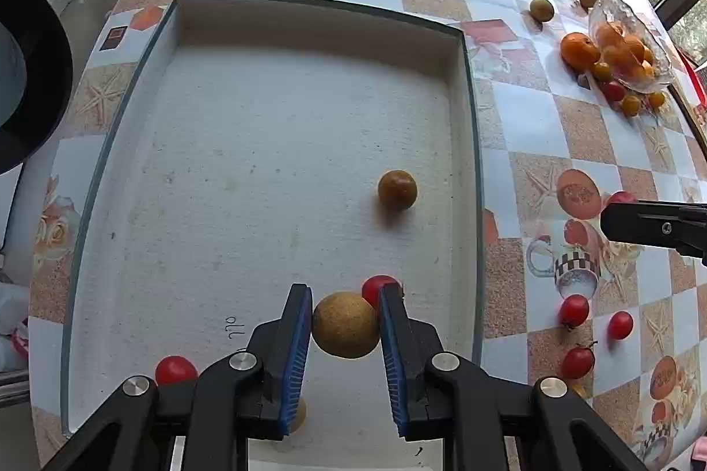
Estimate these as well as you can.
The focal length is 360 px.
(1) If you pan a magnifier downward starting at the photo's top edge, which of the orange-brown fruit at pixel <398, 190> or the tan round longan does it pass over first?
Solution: The orange-brown fruit
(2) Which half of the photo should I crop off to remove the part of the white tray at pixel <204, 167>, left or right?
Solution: Left
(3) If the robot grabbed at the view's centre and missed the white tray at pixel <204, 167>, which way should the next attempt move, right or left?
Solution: Left
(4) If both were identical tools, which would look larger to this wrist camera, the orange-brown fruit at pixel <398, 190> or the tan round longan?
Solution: The tan round longan
